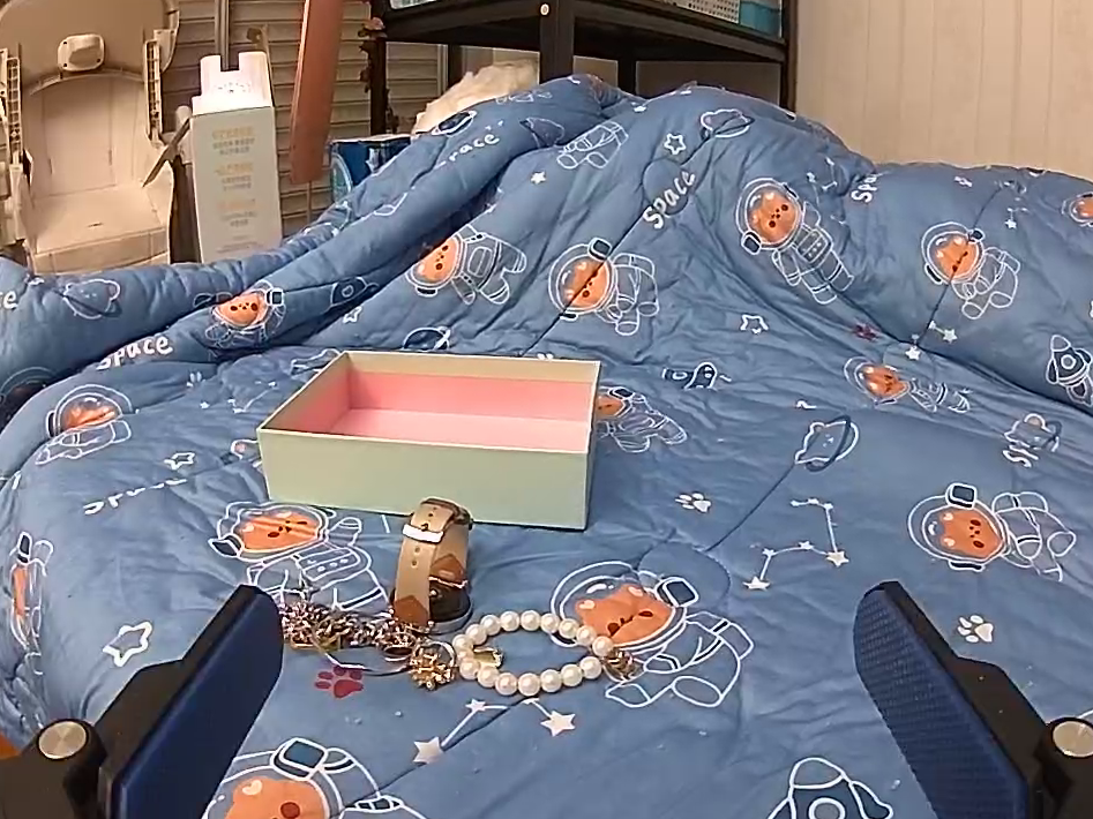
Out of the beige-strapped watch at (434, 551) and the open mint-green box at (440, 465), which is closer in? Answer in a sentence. The nearer to the camera, of the beige-strapped watch at (434, 551) and the open mint-green box at (440, 465), is the beige-strapped watch.
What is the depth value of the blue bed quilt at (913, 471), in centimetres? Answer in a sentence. Measured from the camera, the blue bed quilt at (913, 471) is 44.0 cm away.
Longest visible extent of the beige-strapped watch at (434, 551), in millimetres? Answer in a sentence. The maximum extent of the beige-strapped watch at (434, 551) is roughly 58 mm.
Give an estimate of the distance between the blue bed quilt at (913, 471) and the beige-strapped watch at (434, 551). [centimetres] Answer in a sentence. Between the blue bed quilt at (913, 471) and the beige-strapped watch at (434, 551), the distance is 32.5 cm.
